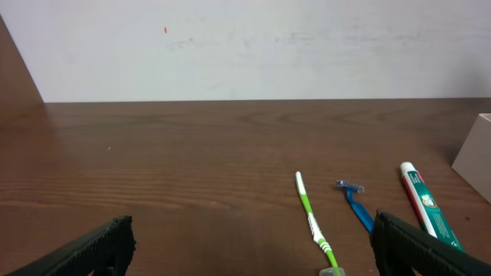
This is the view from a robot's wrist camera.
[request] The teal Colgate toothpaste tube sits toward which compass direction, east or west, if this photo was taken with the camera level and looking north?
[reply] east
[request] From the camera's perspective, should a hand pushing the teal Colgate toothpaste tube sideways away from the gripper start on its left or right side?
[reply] left
